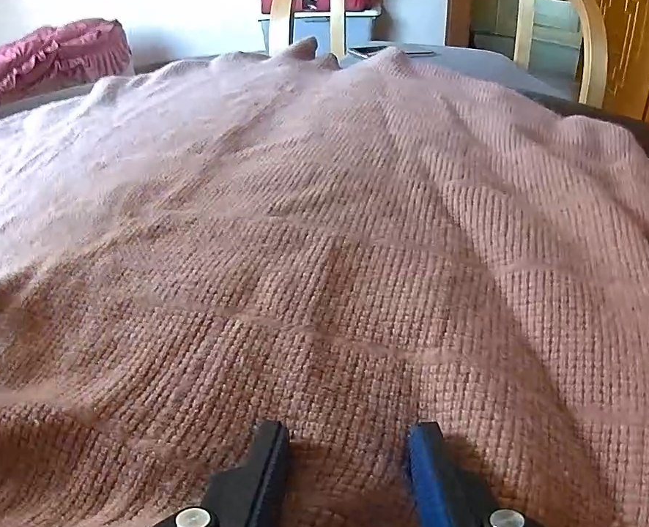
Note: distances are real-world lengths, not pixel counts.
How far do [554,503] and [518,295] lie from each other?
0.290 ft

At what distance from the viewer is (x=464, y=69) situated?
74.7cm

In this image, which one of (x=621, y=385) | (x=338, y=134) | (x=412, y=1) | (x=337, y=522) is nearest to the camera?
(x=337, y=522)

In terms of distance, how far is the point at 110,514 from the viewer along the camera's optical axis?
3.99 inches

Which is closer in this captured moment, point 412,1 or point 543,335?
point 543,335

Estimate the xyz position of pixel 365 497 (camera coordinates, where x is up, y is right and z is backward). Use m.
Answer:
(-0.060, 0.010, -0.105)

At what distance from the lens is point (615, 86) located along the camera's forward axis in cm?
165.4

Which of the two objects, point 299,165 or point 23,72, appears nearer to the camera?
point 299,165

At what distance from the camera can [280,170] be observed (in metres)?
0.249

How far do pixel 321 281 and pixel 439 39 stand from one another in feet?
8.447

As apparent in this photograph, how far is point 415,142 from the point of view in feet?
0.885

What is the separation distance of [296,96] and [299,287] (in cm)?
22.5

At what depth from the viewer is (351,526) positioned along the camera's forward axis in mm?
98

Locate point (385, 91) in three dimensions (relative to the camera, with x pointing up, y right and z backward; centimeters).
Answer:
(14.2, 4.8, -34.8)

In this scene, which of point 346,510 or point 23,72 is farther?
point 23,72

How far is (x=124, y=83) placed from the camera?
0.441 m

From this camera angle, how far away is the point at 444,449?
0.323ft

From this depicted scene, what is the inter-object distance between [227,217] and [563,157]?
0.676 ft

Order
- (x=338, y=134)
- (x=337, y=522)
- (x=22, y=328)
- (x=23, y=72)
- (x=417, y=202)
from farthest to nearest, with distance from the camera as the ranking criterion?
(x=23, y=72), (x=338, y=134), (x=417, y=202), (x=22, y=328), (x=337, y=522)

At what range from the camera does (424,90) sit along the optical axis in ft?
1.156

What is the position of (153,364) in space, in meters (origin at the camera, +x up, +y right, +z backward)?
(-0.034, -0.060, -0.147)

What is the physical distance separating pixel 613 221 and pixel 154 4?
2.886 meters

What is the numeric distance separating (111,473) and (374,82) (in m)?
0.351
